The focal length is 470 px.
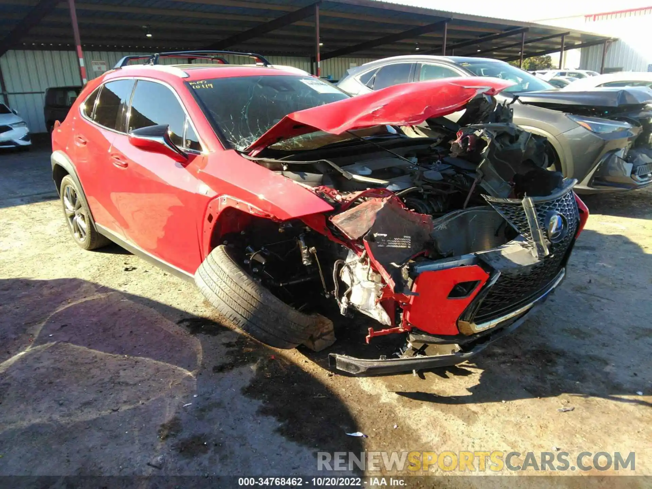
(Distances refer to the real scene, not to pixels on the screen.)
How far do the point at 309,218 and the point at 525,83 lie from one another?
219 inches

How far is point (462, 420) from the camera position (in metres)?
2.51

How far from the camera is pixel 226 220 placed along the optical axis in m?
2.95

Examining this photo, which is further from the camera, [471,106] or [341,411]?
[471,106]

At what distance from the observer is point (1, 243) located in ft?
17.9

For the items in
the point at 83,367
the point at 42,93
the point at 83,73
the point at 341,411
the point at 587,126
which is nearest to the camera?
the point at 341,411

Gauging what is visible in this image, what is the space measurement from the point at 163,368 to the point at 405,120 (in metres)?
2.14

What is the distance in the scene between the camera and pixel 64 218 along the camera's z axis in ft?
20.7

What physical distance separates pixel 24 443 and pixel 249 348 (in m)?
1.34

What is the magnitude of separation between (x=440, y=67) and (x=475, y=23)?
15091mm

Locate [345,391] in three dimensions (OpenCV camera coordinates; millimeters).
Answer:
(113, 865, 2775)

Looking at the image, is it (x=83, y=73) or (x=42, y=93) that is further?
(x=42, y=93)

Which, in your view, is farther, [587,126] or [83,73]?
[83,73]

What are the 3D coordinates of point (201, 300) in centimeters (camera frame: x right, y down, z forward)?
(-104, 47, 395)

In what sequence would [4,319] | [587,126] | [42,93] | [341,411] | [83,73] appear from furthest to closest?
[42,93]
[83,73]
[587,126]
[4,319]
[341,411]

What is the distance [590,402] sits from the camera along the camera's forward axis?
261 centimetres

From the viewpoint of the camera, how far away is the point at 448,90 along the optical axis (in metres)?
2.93

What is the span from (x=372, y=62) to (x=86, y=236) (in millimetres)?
5138

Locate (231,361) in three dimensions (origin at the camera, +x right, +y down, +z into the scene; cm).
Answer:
(-61, 76, 307)

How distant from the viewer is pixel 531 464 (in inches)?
87.4

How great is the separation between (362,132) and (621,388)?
234 cm

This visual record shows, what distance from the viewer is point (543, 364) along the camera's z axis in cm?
296

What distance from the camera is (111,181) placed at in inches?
152
